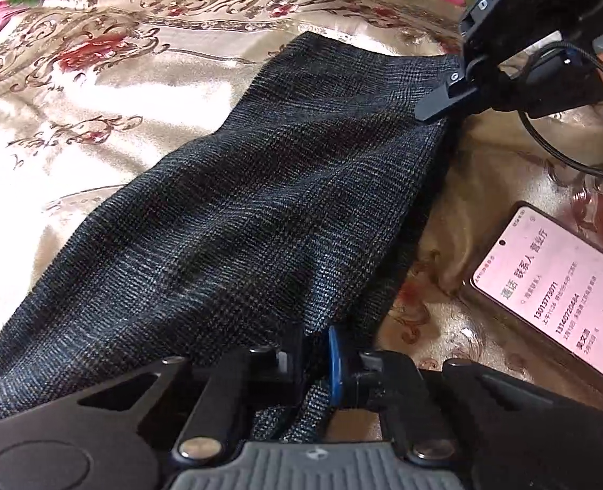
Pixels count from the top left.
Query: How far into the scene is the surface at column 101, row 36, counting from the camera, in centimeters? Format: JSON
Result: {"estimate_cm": 40.6}
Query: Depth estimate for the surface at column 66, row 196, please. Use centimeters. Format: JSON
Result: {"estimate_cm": 24.6}
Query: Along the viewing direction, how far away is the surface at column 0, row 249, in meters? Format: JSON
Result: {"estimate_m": 0.219}
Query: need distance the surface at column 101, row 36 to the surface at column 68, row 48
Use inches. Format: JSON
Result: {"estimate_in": 1.8}
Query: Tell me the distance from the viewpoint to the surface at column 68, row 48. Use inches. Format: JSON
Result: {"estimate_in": 15.6}
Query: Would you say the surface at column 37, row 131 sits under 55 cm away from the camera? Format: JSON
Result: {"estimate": true}
